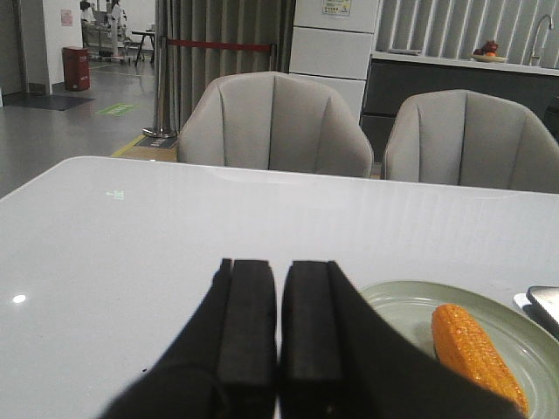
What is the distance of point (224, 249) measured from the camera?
55.5cm

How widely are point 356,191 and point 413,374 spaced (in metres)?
0.755

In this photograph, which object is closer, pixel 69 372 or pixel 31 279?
pixel 69 372

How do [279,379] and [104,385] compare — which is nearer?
[279,379]

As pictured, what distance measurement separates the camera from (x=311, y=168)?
3.746ft

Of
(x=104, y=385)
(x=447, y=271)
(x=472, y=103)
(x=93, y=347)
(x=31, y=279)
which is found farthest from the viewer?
(x=472, y=103)

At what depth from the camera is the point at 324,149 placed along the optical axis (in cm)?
112.0

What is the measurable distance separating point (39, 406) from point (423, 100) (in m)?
1.113

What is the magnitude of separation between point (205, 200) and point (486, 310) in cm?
43.6

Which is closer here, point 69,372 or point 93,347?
point 69,372

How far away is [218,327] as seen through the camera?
8.3 centimetres

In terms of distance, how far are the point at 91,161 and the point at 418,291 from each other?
2.086 feet

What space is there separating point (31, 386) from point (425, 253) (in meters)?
0.476

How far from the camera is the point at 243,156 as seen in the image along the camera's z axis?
3.726ft

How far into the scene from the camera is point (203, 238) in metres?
0.575

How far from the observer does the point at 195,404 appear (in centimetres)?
6.0

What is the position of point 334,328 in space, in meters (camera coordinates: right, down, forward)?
(0.011, 0.028, 0.088)

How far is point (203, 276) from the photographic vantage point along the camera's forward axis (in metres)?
0.491

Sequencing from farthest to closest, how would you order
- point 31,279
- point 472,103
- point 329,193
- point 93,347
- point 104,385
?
point 472,103 → point 329,193 → point 31,279 → point 93,347 → point 104,385

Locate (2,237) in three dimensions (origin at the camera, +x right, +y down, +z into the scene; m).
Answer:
(-0.343, 0.059, 0.532)

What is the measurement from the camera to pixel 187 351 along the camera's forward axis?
0.076 m

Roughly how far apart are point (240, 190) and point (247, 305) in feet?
2.198

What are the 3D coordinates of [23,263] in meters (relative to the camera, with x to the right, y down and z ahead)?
(-0.287, 0.082, 0.483)
